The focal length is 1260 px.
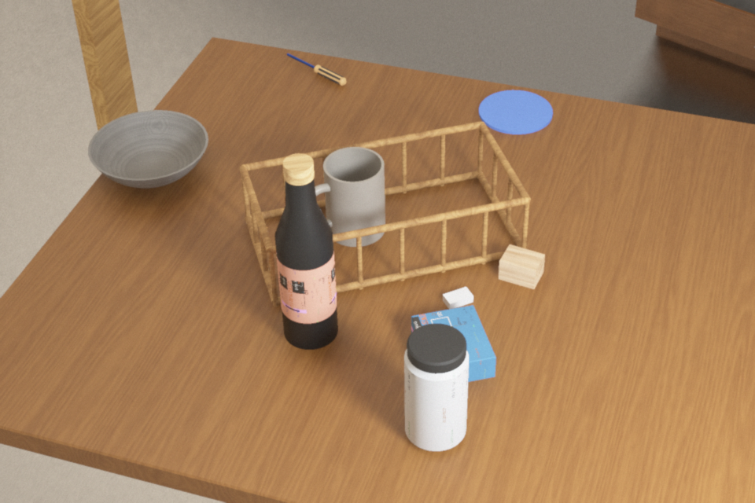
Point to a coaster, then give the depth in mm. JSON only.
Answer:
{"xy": [515, 111], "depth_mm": 1693}

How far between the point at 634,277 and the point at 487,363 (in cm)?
23.8

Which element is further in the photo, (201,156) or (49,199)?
(49,199)

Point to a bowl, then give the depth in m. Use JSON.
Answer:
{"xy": [148, 148], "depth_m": 1.645}

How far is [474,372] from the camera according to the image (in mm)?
1317

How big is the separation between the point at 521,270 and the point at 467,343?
0.459 feet

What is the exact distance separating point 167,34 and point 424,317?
249.9 centimetres

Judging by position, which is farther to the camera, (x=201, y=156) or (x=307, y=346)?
(x=201, y=156)

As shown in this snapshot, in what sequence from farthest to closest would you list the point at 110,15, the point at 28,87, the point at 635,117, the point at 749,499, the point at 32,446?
the point at 28,87 > the point at 110,15 > the point at 635,117 > the point at 32,446 > the point at 749,499

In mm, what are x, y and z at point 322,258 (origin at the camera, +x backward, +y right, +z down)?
(-1288, -57, 7)

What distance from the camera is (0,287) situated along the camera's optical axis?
9.317 ft

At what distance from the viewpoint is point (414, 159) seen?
162.2 centimetres

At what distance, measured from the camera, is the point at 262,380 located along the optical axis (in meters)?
1.33

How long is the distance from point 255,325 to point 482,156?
14.80 inches

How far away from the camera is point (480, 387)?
1317 millimetres

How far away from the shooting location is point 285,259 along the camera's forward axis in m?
1.29

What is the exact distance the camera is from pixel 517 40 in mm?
3594

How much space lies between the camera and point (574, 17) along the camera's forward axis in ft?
12.09

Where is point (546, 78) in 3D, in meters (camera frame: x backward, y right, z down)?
(-3.443, 0.462, -0.475)
